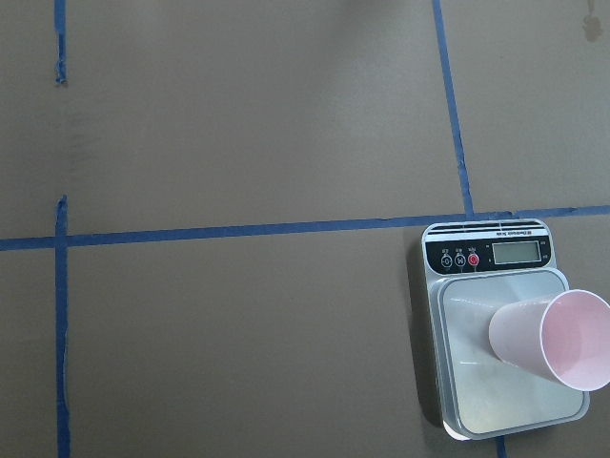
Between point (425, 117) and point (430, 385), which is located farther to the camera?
point (425, 117)

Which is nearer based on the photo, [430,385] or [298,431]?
[298,431]

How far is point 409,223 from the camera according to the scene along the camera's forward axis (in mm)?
459

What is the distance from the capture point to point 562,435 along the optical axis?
453mm

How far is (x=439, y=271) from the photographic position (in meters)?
0.436

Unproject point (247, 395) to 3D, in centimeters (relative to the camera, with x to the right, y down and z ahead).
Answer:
(-5.3, 14.8, 40.1)

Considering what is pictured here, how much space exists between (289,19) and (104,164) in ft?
0.793

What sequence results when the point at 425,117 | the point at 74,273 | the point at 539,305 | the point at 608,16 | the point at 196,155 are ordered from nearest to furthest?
the point at 539,305
the point at 74,273
the point at 196,155
the point at 425,117
the point at 608,16

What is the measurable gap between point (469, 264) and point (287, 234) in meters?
0.184

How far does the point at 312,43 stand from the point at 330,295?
0.265 m

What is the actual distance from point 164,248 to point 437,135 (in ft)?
1.009

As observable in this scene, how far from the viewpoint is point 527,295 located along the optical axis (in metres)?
0.434

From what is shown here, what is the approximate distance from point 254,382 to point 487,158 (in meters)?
0.340

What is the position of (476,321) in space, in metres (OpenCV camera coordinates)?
(0.161, 0.085, 0.419)

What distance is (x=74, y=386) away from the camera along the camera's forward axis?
375mm

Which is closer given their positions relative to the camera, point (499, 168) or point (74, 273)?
point (74, 273)

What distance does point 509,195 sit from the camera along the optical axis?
1.599 ft

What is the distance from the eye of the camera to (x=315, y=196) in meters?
0.444

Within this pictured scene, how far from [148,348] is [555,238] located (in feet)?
1.434

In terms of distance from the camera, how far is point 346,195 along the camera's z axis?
0.450m

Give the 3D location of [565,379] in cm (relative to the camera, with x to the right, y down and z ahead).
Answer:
(21.3, 12.1, 36.2)

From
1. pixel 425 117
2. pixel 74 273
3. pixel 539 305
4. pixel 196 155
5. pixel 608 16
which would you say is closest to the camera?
pixel 539 305

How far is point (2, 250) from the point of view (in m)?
0.381
